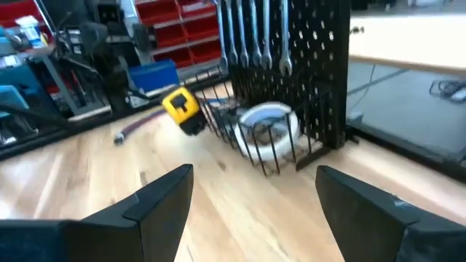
(1) How long is the tape measure in actual size (cm)? Number only.
Solution: 8.6
(2) Does the tape measure measure less than 10cm from side to side? Answer yes or no.
Solution: yes
(3) Looking at this photo, what's the depth of the white tape roll (cm)? Number only.
Solution: 39.4
(4) Guess how far the tape measure is from the lens. [cm] Number only.
Solution: 39.8
